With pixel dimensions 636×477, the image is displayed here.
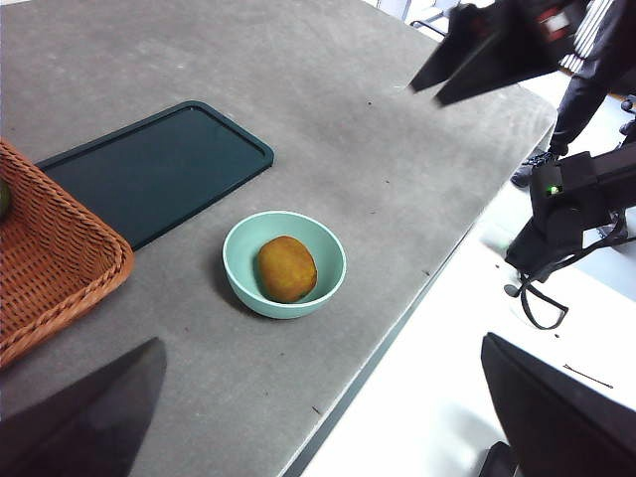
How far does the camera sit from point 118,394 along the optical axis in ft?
0.324

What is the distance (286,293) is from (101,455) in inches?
13.63

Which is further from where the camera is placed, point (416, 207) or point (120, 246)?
point (416, 207)

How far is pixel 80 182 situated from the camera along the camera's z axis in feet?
1.670

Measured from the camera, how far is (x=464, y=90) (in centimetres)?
33.8

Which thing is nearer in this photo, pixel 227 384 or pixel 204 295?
pixel 227 384

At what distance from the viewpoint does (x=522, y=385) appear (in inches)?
3.93

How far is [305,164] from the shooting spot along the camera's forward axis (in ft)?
2.048

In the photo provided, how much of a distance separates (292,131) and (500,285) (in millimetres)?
358

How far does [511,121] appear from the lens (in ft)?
2.763

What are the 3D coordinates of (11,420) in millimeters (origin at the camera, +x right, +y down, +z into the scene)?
(-57, 33, 81)

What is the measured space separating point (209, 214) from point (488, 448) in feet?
1.231

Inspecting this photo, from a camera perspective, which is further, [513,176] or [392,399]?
[513,176]

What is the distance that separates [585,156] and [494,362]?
17.50 inches

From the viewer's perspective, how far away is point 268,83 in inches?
29.04

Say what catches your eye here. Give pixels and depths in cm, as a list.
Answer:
- bowl (238, 261): 46.4 cm
- basket (50, 259): 42.7 cm
- yellow-brown fruit (287, 267): 44.4 cm

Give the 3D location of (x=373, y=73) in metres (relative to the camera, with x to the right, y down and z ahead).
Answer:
(0.088, -0.310, 0.844)

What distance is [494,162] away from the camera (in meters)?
0.737
